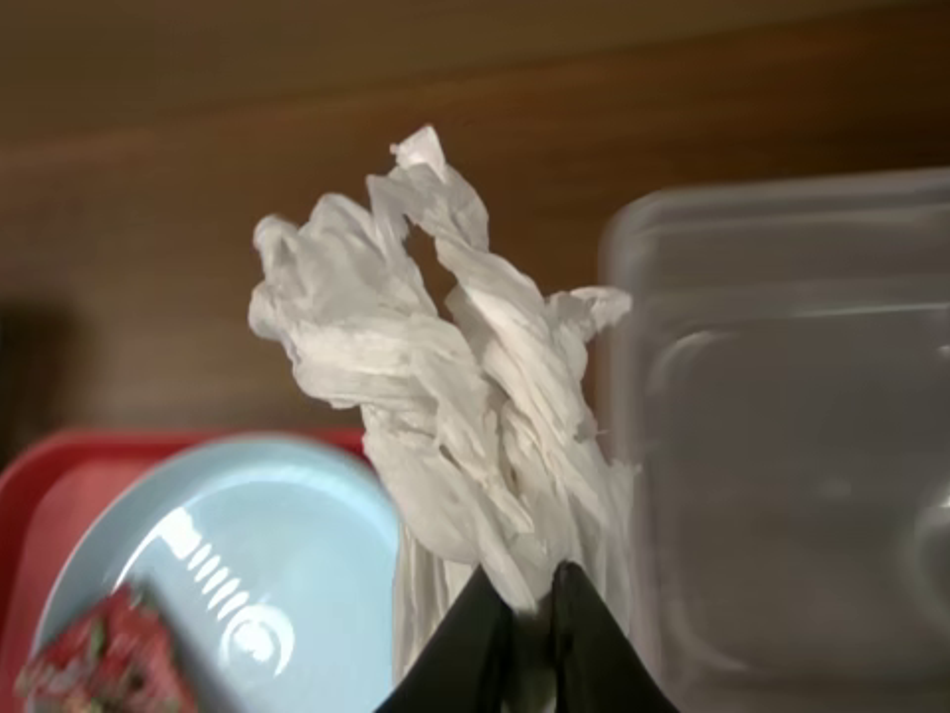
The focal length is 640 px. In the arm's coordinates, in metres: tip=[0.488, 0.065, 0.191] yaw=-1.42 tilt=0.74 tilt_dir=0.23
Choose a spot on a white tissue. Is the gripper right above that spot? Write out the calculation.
White tissue: at (509, 492)
Spot straight below the gripper: (526, 591)
Error right in the image ≈ -0.003 m
Error up in the image ≈ 0.015 m
Image right, in the arm's axes = (cos(yaw), sin(yaw)) = (cos(-1.42), sin(-1.42)) = (0.150, -0.989)
Image up, in the arm's axes = (-sin(yaw), cos(yaw)) = (0.989, 0.150)
Move = error right * image right + error up * image up = -0.003 * (0.150, -0.989) + 0.015 * (0.989, 0.150) = (0.014, 0.005) m
Goal = tip + move = (0.488, 0.065) + (0.014, 0.005) = (0.502, 0.070) m
Length of the move = sqrt(0.014^2 + 0.005^2) = 0.015 m
Lined up (within 0.02 m)? 0.015 < 0.02, so yes
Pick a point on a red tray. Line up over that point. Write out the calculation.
Red tray: at (80, 468)
Spot straight below the gripper: (526, 591)
Error right in the image ≈ -0.239 m
Error up in the image ≈ 0.046 m
Image right, in the arm's axes = (cos(yaw), sin(yaw)) = (cos(-1.42), sin(-1.42)) = (0.150, -0.989)
Image up, in the arm's axes = (-sin(yaw), cos(yaw)) = (0.989, 0.150)
Move = error right * image right + error up * image up = -0.239 * (0.150, -0.989) + 0.046 * (0.989, 0.150) = (0.010, 0.243) m
Goal = tip + move = (0.488, 0.065) + (0.010, 0.243) = (0.498, 0.308) m
Length of the move = sqrt(0.010^2 + 0.243^2) = 0.243 m
Already lined up (within 0.02 m)? 0.243 >= 0.02, so no
